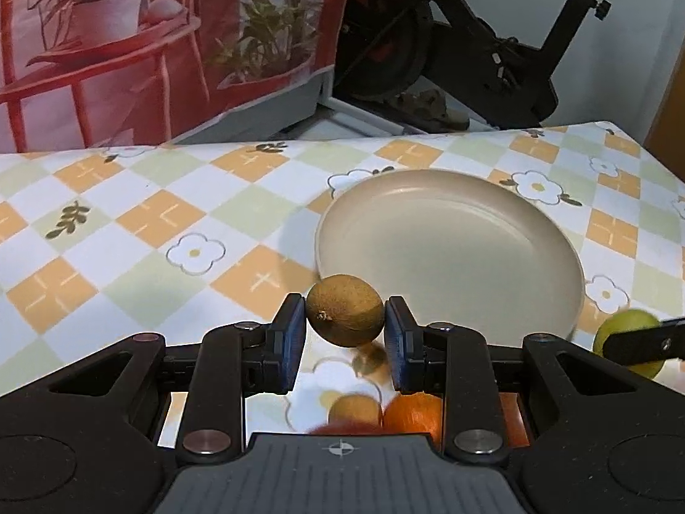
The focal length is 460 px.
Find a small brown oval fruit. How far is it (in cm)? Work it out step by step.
Pixel: (346, 310)
Edges: (344, 274), (344, 347)
Span in pixels = 347 - 274 = 73 px
Actual span ≈ 2.4 cm
Distance = focal length * actual span / span in pixels = 460 * 2.4 / 73 = 15.1 cm
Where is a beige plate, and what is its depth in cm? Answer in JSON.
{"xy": [469, 254], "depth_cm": 34.4}
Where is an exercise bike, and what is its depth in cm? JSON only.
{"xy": [390, 42], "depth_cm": 131.9}
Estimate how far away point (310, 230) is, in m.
0.36
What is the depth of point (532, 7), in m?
1.27
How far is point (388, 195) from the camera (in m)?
0.37
